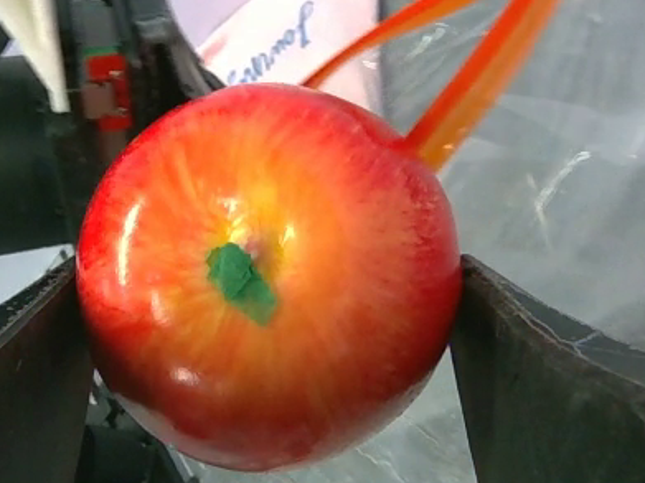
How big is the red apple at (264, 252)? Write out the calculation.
Physical size ≈ 6.9 cm
Endpoints: (227, 90), (313, 461)
Apparent size = √((313 - 227)² + (461 - 90)²) = 381 px
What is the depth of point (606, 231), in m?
0.38
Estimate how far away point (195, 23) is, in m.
0.72
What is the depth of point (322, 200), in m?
0.11
